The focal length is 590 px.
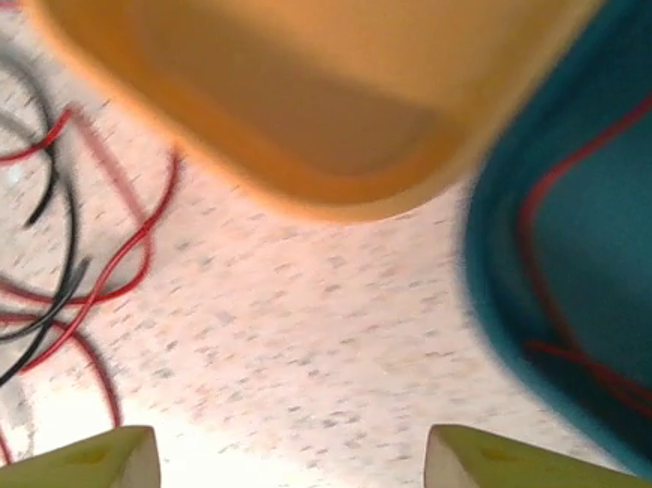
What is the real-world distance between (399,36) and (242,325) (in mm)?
129

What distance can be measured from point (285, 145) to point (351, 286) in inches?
2.41

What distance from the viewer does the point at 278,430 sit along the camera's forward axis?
23.8 cm

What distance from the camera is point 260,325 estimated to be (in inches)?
9.33

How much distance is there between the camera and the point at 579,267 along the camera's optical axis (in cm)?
22.4

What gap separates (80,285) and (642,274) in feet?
0.724

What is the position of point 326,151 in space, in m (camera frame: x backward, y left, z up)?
(-0.229, 0.000, 0.036)

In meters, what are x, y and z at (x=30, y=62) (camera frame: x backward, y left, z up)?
(-0.240, 0.126, 0.078)

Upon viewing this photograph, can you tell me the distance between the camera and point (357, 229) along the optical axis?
233mm

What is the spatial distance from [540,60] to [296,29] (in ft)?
0.339

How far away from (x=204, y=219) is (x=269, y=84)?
60 millimetres

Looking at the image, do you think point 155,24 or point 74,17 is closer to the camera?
point 74,17

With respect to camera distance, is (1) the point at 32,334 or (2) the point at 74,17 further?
(1) the point at 32,334

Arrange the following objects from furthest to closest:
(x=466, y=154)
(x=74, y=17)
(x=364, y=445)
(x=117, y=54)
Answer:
(x=364, y=445), (x=117, y=54), (x=74, y=17), (x=466, y=154)

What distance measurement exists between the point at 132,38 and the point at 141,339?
0.402 feet

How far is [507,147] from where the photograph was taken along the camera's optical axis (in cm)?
16.4

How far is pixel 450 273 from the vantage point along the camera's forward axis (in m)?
0.231

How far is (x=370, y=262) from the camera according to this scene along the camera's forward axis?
233mm

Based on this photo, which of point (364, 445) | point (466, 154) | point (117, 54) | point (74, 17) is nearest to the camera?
point (466, 154)

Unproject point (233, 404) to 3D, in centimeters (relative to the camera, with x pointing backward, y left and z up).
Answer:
(-23.9, 3.8, -6.6)

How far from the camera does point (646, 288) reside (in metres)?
0.223

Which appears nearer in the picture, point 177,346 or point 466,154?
point 466,154

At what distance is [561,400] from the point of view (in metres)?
0.166
